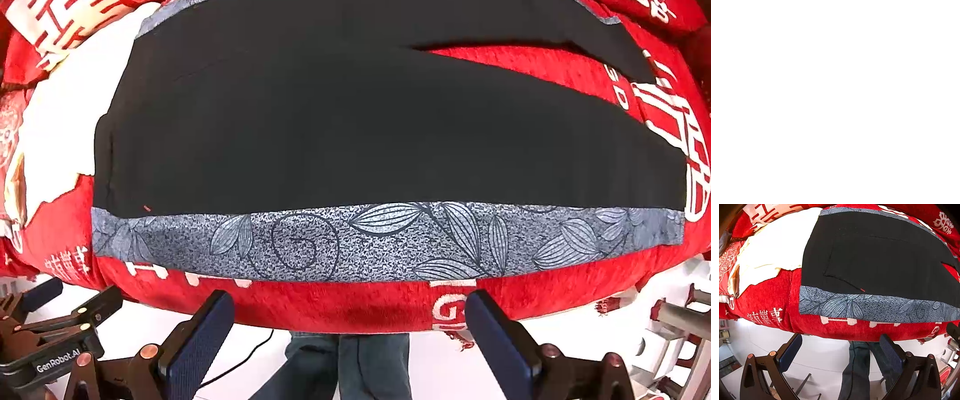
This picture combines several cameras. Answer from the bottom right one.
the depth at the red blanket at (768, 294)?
About 222 mm.
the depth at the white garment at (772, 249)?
About 204 mm.
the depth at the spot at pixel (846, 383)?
About 301 mm.
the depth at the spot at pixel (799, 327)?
About 245 mm.
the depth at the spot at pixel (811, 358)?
About 731 mm.
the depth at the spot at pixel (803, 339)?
About 725 mm.
